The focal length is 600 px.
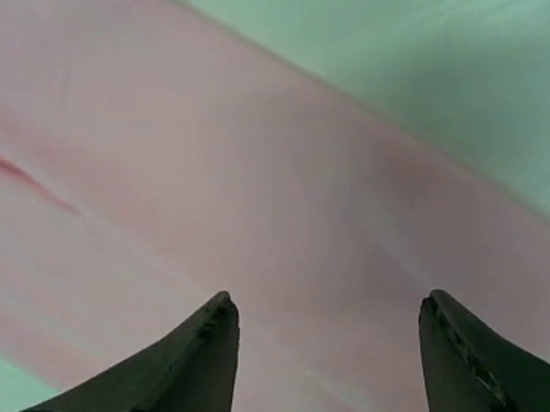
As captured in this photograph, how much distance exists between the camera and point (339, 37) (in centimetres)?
19.8

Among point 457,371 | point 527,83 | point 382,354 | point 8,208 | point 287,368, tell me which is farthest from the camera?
point 8,208

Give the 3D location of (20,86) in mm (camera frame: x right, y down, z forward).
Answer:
(-105, -50, 261)

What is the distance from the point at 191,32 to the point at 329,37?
5.2 centimetres

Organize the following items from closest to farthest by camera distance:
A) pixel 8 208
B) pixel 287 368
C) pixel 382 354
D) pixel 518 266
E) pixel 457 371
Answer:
1. pixel 457 371
2. pixel 518 266
3. pixel 382 354
4. pixel 287 368
5. pixel 8 208

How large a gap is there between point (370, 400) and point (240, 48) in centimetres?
15.5

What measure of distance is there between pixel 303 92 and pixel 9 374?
0.251 metres

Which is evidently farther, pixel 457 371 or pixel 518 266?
pixel 518 266

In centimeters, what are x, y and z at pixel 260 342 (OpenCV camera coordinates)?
(-0.6, 6.0, 26.6)

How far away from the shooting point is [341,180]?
219 mm

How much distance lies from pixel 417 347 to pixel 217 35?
0.140 meters

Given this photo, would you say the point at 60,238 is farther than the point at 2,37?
Yes

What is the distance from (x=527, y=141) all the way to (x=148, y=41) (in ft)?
0.458

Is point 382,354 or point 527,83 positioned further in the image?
point 382,354

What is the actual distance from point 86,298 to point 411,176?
174mm

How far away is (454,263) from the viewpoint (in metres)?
0.213

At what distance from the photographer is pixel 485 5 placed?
0.176 metres

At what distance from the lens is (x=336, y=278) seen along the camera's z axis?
0.236m

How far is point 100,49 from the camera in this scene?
0.781ft

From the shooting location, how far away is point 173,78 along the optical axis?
0.230 metres

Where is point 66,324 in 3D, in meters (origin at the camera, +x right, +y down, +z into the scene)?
(-0.104, 0.060, 0.312)

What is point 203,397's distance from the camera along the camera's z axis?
0.107 m

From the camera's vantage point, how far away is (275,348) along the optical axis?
0.264 meters
